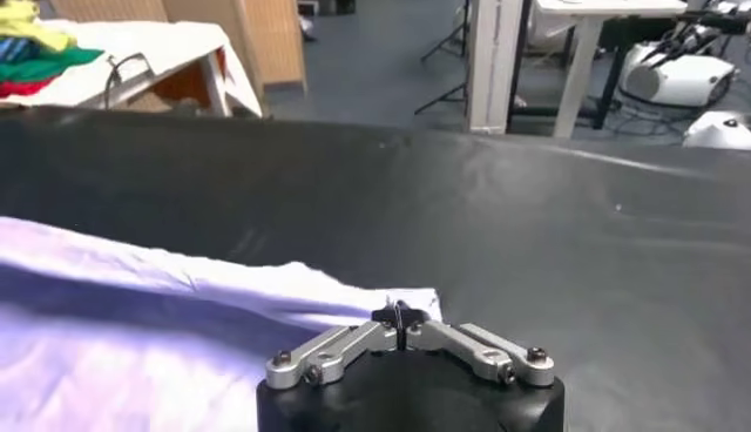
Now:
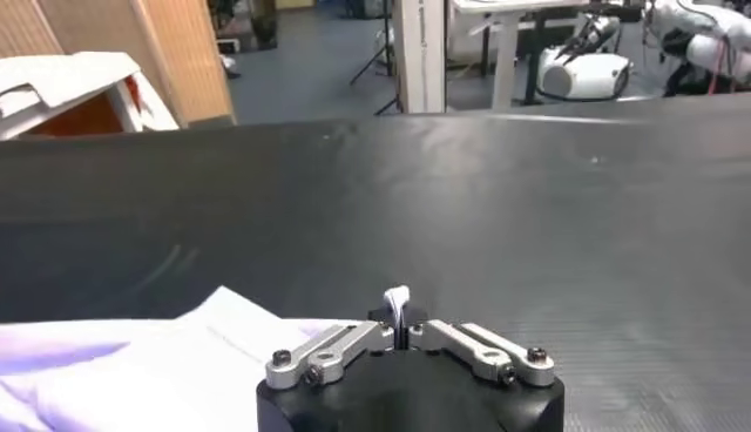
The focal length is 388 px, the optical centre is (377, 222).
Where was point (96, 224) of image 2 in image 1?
[193, 200]
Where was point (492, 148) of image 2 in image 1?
[528, 179]
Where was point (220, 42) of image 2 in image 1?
[300, 4]
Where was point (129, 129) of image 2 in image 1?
[214, 97]
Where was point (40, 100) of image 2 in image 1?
[148, 68]
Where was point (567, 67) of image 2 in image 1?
[656, 70]
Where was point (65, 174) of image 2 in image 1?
[170, 149]
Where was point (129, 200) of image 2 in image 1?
[218, 181]
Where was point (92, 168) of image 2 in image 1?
[190, 146]
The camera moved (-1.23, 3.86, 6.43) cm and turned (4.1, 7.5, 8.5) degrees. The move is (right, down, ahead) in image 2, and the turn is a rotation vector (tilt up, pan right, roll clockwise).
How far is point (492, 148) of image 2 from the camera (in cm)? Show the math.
In image 1: (528, 179)
Lens distortion: small
Without the rotation = (528, 179) rotated by (-4.1, -7.5, -8.5) degrees = (466, 191)
Disparity in y = 191 - 148 = 43 px
Pixels from centre = 191 - 222 = -31 px
Depth = (focal length * move down - pixels from centre * move ahead) / disparity = (388 * 3.86 - (-31) * 6.43) / 43 = (1497.68 - (-199.33)) / 43 = 1697.01 / 43 = 39.5 cm
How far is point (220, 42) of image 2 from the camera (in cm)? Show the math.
In image 1: (300, 4)
Lens distortion: small
Without the rotation = (300, 4) rotated by (-4.1, -7.5, -8.5) degrees = (219, 49)
Disparity in y = 49 - 42 = 7 px, too small to triangulate
Estimated depth ≈ 436.9 cm
